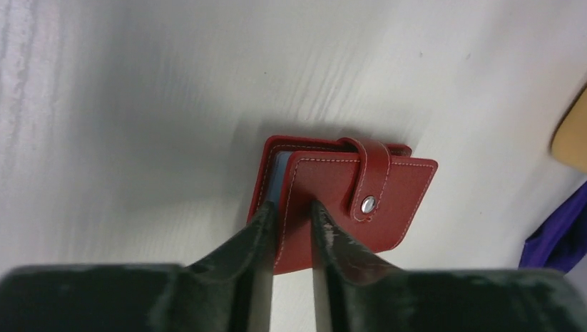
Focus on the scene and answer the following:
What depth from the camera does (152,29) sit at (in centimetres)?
10.1

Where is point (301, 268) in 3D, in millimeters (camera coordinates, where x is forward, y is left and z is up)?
(153, -4, -51)

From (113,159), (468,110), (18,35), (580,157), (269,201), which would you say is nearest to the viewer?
(18,35)

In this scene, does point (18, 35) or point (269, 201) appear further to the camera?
point (269, 201)

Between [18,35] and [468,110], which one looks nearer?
[18,35]

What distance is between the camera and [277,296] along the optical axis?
0.202 meters

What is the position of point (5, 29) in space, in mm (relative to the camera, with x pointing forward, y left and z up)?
(84, 78, 37)

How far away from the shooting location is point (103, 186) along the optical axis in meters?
0.116

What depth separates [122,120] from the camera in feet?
0.357

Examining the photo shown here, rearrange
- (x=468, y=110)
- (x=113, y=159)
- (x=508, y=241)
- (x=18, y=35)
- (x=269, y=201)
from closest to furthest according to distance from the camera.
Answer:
1. (x=18, y=35)
2. (x=113, y=159)
3. (x=269, y=201)
4. (x=468, y=110)
5. (x=508, y=241)

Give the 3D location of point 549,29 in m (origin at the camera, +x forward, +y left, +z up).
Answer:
(0.213, -0.180, 0.096)

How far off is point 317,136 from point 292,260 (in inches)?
2.43

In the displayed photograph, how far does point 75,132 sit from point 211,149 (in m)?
0.047

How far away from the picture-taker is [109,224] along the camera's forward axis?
0.124 metres

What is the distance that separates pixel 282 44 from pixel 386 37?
56 millimetres

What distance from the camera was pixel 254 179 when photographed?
0.487 ft

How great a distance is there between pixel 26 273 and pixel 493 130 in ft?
0.925

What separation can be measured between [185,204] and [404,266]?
0.707 ft

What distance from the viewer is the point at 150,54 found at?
0.103m

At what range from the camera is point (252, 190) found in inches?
5.97

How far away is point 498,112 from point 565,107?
0.118 meters

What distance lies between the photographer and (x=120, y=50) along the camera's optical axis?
99mm

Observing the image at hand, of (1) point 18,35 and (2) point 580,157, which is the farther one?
(2) point 580,157
